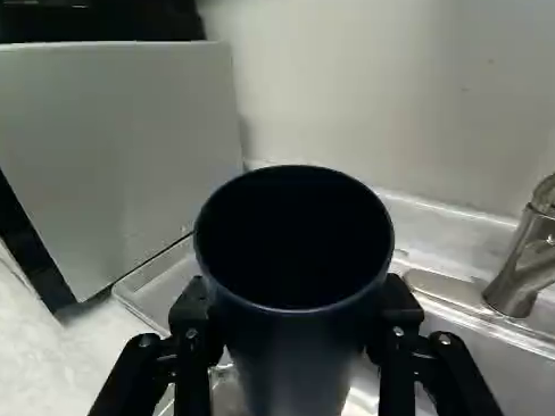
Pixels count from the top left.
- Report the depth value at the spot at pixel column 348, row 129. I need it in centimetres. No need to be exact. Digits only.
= 48
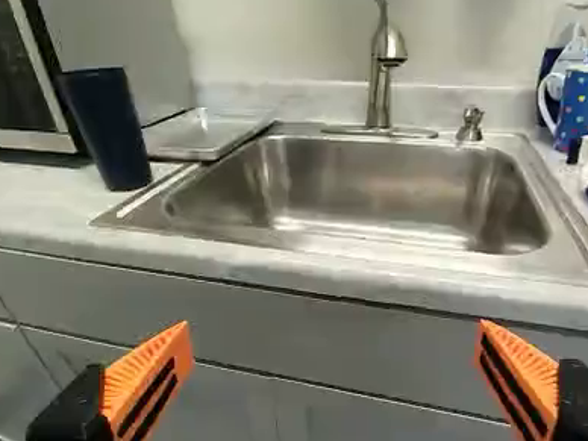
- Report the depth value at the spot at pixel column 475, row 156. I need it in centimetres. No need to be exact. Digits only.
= 72
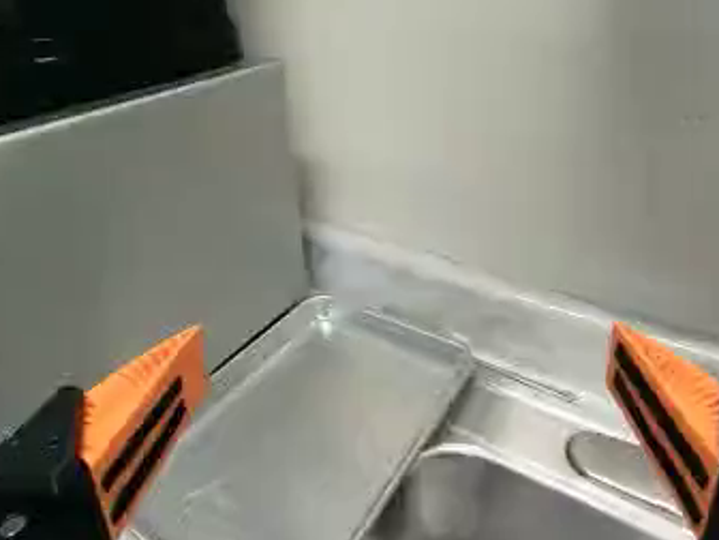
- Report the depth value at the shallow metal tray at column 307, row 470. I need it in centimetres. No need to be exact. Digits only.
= 50
